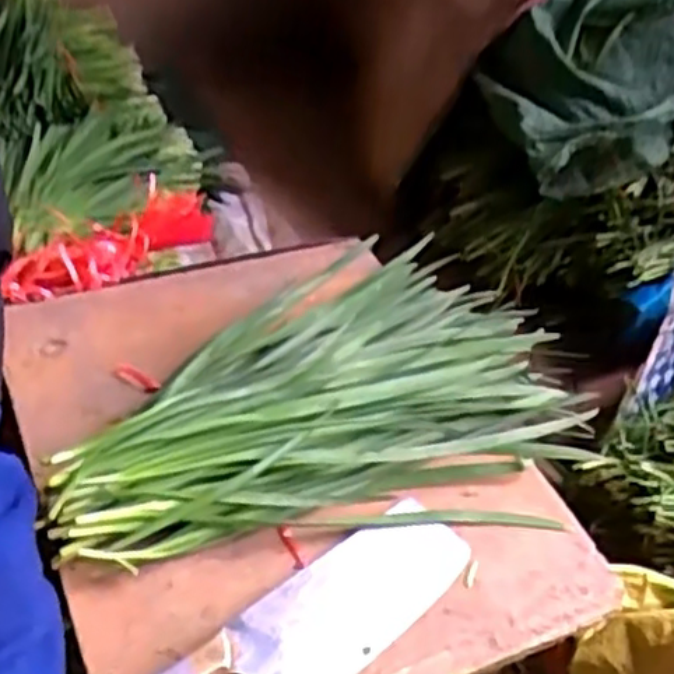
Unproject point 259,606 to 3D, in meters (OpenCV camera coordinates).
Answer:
(-0.049, 0.170, 0.570)

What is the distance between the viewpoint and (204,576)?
1.976ft

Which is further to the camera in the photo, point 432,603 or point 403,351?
point 403,351

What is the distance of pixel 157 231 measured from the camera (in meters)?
0.83

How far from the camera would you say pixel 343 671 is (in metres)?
0.55

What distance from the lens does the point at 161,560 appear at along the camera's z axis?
1.930 feet

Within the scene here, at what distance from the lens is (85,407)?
0.71 m

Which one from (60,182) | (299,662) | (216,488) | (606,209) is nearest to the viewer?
(299,662)

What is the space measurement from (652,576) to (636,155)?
0.60m

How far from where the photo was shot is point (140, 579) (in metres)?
0.59

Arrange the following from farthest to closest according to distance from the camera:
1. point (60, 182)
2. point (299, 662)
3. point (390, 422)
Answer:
point (60, 182) > point (390, 422) > point (299, 662)

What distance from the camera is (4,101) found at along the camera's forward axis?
1.12m

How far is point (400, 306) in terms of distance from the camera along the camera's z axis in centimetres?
78.3

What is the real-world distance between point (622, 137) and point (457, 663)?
2.291ft

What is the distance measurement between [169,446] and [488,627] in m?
0.24

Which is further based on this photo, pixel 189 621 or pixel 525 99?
pixel 525 99

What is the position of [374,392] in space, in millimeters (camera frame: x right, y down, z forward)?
(28, 42, 681)

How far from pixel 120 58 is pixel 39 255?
650mm

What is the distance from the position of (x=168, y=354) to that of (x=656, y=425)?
53.2 centimetres

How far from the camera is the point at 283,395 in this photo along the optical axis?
653 mm

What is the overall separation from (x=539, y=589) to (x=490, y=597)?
36 mm

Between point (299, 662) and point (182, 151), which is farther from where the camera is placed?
point (182, 151)

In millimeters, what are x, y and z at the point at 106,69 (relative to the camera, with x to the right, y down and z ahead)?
(-341, -396, 1369)
